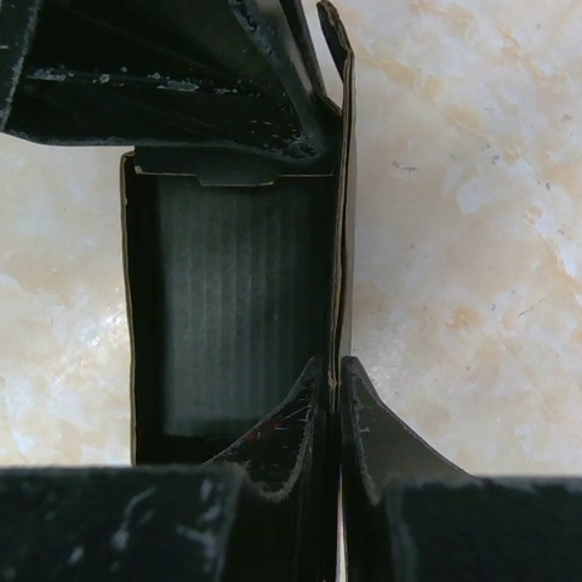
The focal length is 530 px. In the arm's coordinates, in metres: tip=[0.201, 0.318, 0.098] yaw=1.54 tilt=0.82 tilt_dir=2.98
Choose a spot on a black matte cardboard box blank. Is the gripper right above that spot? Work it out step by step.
Black matte cardboard box blank: pixel (238, 227)
Spot straight below the gripper: (313, 331)
Gap right in the picture: about -0.031 m
Gap up in the picture: about 0.044 m
Picture right, in the arm's axes = (cos(yaw), sin(yaw)) = (cos(1.54), sin(1.54)) = (0.031, 1.000)
Picture up, in the arm's axes = (-sin(yaw), cos(yaw)) = (-1.000, 0.031)
Move = gap right * picture right + gap up * picture up = -0.031 * (0.031, 1.000) + 0.044 * (-1.000, 0.031) = (-0.045, -0.030) m
Goal = tip + move = (0.201, 0.318) + (-0.045, -0.030) = (0.156, 0.288) m
Length of the move = sqrt((-0.045)^2 + (-0.030)^2) = 0.054 m
Lined up (within 0.02 m)? 0.054 >= 0.02, so no
